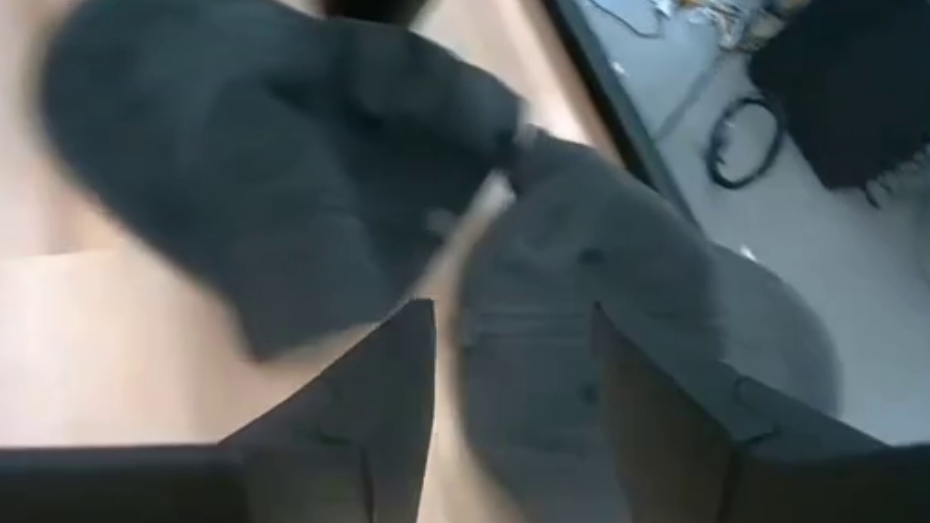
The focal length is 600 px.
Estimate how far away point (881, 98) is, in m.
1.812
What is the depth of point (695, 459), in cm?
7.0
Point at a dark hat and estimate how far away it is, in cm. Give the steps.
Location: (286, 139)
Edge pixels: (80, 1), (431, 257)
Apparent size = √((431 − 80)² + (257 − 1)²) = 434 px
True size ≈ 19.5 cm
Depth = focal length × true size ÷ apparent size = 600 × 19.5 ÷ 434 = 27.0 cm
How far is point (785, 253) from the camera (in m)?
1.831
